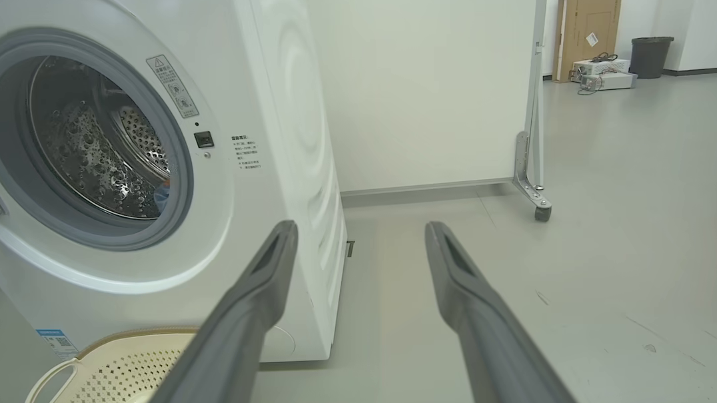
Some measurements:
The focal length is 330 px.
does point x=549, y=92 sit closer to the lens than point x=180, y=174 does
Return a boolean.

False

Is point x=510, y=215 more in the foreground than point x=194, y=0? Return a boolean.

False

Using depth, how far is point x=549, y=92 from point x=510, y=215? (in centimeters) Reply in plain English.

Going straight from point x=549, y=92 to point x=510, y=215 covers 186.1 centimeters.

Is point x=267, y=192 or point x=308, y=234 the nearer one? Reply in plain English.

Of point x=267, y=192 and point x=308, y=234, the lower depth value goes to point x=267, y=192.

If I'm looking through this camera, how far away is point x=139, y=13? (in centimeters) Reply in plain English.

The camera sees point x=139, y=13 at a depth of 35.2 centimeters.

Tell me how far it is between point x=194, y=0 and point x=139, y=13. (in centimeters) Reply in plain English.

Point x=194, y=0 and point x=139, y=13 are 6.5 centimeters apart.

